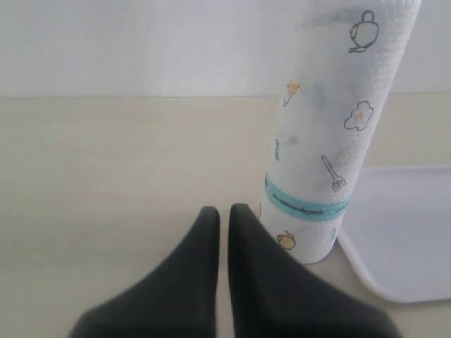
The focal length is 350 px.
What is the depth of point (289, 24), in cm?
62.2
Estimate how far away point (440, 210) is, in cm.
41.7
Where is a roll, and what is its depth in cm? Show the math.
Position in the image: (328, 134)
Edges: (282, 103), (372, 135)
Size in the image = √((372 - 282)² + (135 - 103)²) = 96 px
Real size ≈ 7.4 cm
Depth = focal length × real size / size in the image = 350 × 7.4 / 96 = 27.0 cm
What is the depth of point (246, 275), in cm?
7.6
